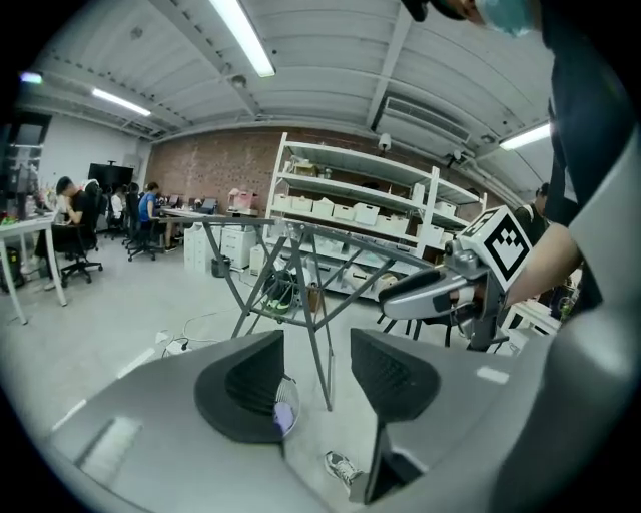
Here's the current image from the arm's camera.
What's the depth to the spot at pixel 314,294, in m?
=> It's roughly 1.532 m from the lens.
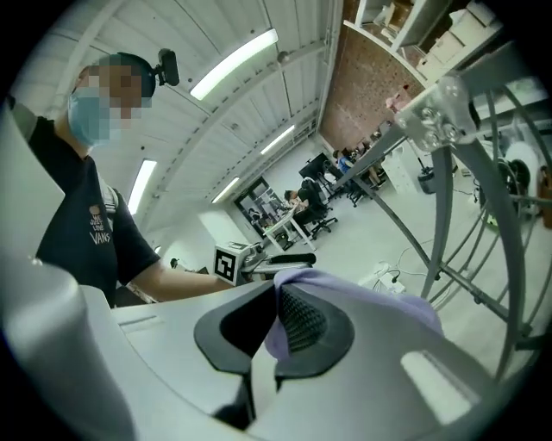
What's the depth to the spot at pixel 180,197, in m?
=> It's roughly 3.085 m from the lens.
